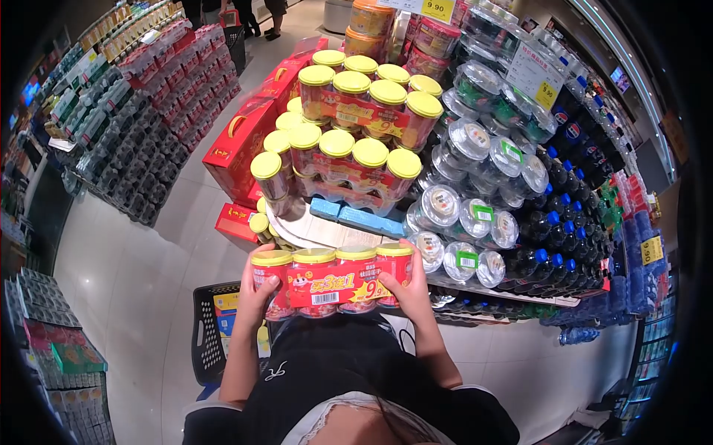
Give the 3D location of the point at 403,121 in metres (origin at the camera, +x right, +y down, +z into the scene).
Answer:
(0.099, -0.173, 0.362)

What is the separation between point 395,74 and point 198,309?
1147 mm

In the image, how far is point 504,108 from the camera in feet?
1.106

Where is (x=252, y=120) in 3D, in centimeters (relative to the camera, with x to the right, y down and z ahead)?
(-33.5, -35.7, 71.1)

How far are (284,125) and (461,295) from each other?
766mm

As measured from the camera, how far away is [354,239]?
609 mm

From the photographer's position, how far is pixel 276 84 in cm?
78.8

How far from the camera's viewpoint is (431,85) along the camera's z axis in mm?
357

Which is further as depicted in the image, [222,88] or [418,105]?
[222,88]

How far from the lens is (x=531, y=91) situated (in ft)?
0.951

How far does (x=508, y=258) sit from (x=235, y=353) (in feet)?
2.036

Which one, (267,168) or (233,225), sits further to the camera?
(233,225)

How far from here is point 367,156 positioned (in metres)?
0.411

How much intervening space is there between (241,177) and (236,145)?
0.433ft

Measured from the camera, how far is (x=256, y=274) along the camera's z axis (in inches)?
12.55

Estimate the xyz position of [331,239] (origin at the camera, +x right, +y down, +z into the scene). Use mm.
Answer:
(-40, 50, 603)

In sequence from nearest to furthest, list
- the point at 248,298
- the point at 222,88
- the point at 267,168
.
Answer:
the point at 248,298 → the point at 267,168 → the point at 222,88

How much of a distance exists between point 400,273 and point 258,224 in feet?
1.674

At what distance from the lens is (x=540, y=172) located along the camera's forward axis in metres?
0.349

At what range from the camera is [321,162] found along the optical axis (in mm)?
438

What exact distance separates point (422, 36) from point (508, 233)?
45.5 cm

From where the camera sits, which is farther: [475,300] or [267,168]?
[475,300]

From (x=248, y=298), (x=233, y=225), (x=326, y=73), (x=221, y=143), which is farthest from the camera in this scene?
(x=233, y=225)
